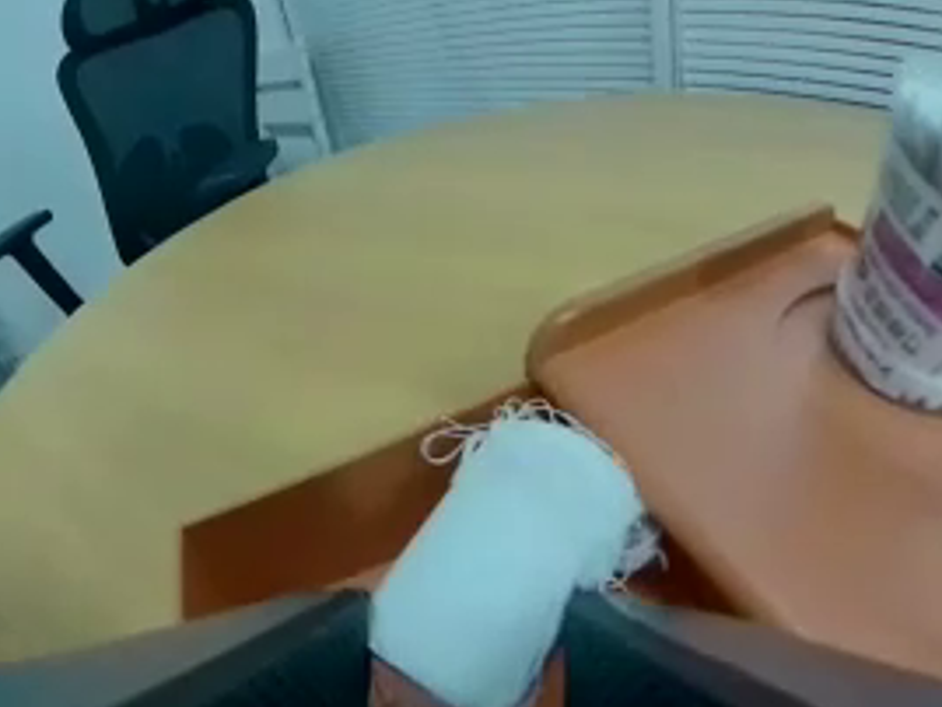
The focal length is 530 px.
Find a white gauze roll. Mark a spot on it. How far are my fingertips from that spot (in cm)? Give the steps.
Where the fingertips would meet: pixel (445, 585), depth ~ 10.7 cm
White gauze roll: pixel (537, 519), depth ~ 10.2 cm
Forward = object depth - fingertip depth = 10.2 - 10.7 = -0.5 cm
Right of the fingertips ~ 1.9 cm
Down from the fingertips ~ -1.6 cm
Total distance = sqrt(forward**2 + right**2 + down**2) = sqrt((-0.5)**2 + 1.9**2 + (-1.6)**2) = 2.5 cm
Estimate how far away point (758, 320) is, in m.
0.155
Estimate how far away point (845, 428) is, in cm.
11.7
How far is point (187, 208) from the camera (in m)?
1.104
